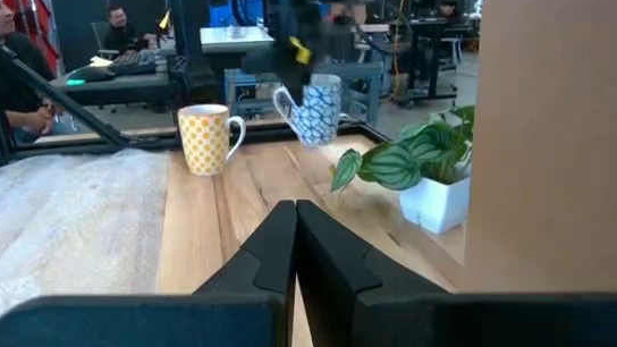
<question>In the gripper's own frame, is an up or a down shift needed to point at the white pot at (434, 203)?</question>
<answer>down</answer>
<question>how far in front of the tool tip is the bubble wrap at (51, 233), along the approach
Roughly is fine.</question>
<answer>around 26 cm</answer>
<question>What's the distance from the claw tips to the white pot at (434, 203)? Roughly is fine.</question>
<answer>around 36 cm</answer>
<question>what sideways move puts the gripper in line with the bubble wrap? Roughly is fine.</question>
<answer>26 cm to the left</answer>
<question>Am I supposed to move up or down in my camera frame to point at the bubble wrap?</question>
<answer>down</answer>
